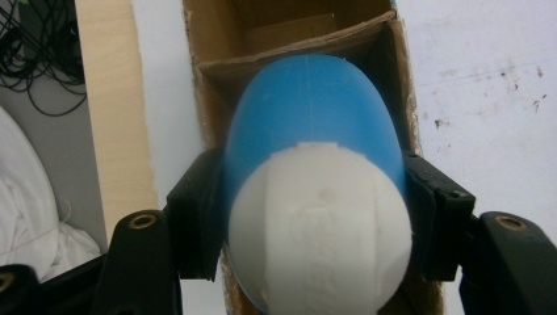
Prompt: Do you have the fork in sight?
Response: no

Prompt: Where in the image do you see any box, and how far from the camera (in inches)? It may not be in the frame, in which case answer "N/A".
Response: column 276, row 33, 11.6 in

